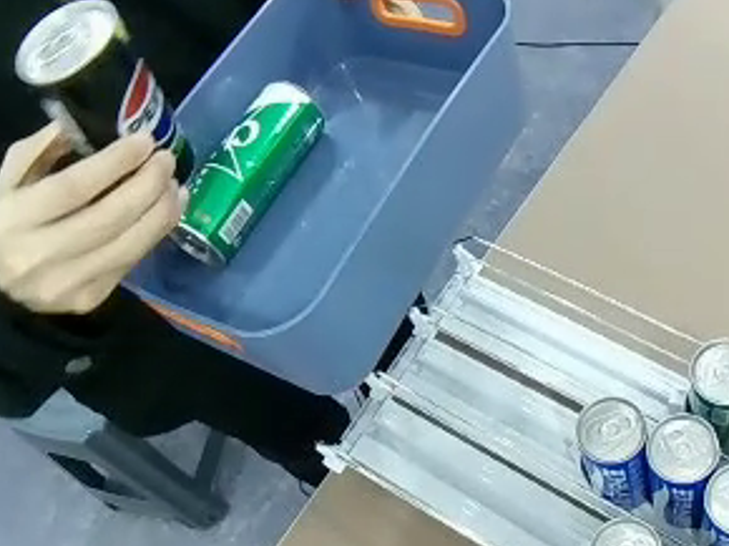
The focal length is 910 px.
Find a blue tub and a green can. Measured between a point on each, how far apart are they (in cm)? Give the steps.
Blue tub: pixel (418, 86), depth ≈ 63.3 cm
Green can: pixel (267, 147), depth ≈ 58.5 cm
Offset across the image ≈ 11.6 cm
Depth offset = 63.3 − 58.5 = 4.8 cm
Total distance = √(offset across the image² + depth offset²) = √(11.6² + 4.8²) = 12.6 cm
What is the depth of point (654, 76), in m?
0.907
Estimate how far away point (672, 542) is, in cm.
71.7
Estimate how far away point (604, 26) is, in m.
2.121
